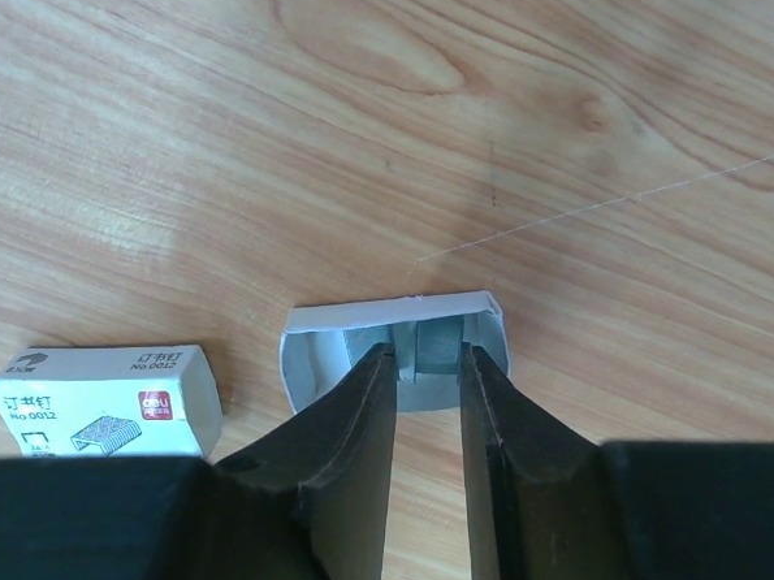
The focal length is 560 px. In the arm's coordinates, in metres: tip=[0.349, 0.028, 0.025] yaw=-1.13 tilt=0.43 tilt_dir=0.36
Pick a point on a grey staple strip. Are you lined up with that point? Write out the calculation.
Grey staple strip: at (436, 343)
Spot straight below the gripper: (405, 344)
Gap right in the image ≈ 0.009 m
Gap up in the image ≈ 0.000 m
Image right, in the arm's axes = (cos(yaw), sin(yaw)) = (cos(-1.13), sin(-1.13)) = (0.427, -0.904)
Image up, in the arm's axes = (-sin(yaw), cos(yaw)) = (0.904, 0.427)
Move = gap right × image right + gap up × image up = 0.009 × (0.427, -0.904) + 0.000 × (0.904, 0.427) = (0.004, -0.008) m
New position = tip + move = (0.349, 0.028) + (0.004, -0.008) = (0.353, 0.020) m
Length of the move = √(0.004² + (-0.008)²) = 0.009 m
Lined up (within 0.02 m)? 0.009 < 0.02, so yes
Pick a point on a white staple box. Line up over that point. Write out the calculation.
White staple box: at (104, 399)
Spot straight below the gripper: (405, 344)
Gap right in the image ≈ -0.080 m
Gap up in the image ≈ -0.008 m
Image right, in the arm's axes = (cos(yaw), sin(yaw)) = (cos(-1.13), sin(-1.13)) = (0.427, -0.904)
Image up, in the arm's axes = (-sin(yaw), cos(yaw)) = (0.904, 0.427)
Move = gap right × image right + gap up × image up = -0.080 × (0.427, -0.904) + (-0.008) × (0.904, 0.427) = (-0.041, 0.069) m
New position = tip + move = (0.349, 0.028) + (-0.041, 0.069) = (0.308, 0.097) m
Length of the move = √((-0.041)² + 0.069²) = 0.080 m
Already lined up (within 0.02 m)? 0.080 ≥ 0.02, so no
